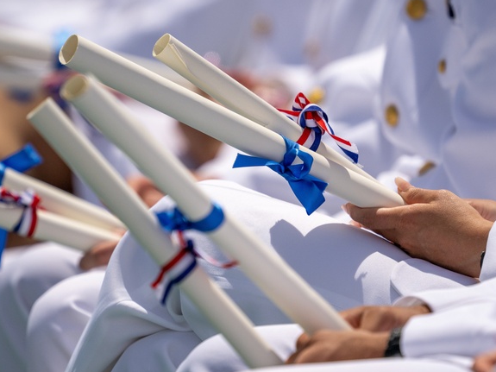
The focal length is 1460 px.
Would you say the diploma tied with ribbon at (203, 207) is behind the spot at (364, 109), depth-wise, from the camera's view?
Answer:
no
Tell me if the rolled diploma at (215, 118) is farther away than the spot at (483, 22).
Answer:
no
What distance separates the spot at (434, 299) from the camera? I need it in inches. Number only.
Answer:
62.8
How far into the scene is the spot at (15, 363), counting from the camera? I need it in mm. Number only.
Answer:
2041
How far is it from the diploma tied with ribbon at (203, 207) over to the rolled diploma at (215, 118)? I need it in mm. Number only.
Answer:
156
